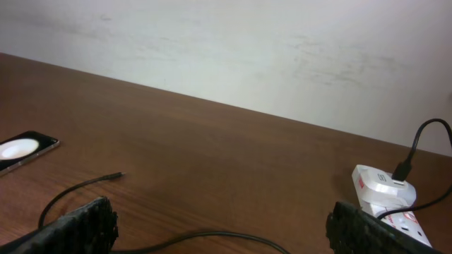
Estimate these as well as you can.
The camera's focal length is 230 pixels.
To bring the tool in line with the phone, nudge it left.
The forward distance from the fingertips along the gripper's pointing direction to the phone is twenty-five centimetres.
